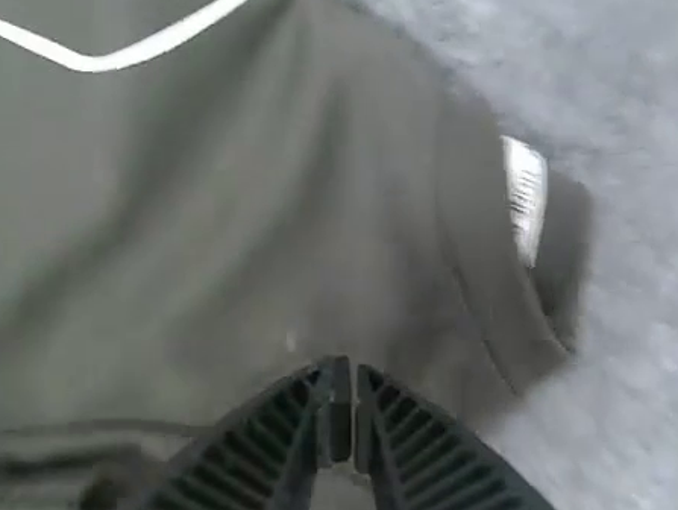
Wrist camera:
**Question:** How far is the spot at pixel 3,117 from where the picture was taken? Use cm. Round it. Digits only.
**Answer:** 17

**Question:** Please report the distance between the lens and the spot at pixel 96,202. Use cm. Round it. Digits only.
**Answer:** 17

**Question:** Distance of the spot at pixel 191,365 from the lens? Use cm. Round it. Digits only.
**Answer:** 18

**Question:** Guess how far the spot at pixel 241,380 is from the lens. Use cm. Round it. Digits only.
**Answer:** 19

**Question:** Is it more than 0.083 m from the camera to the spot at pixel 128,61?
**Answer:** Yes

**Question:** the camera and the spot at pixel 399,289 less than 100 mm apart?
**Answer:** No

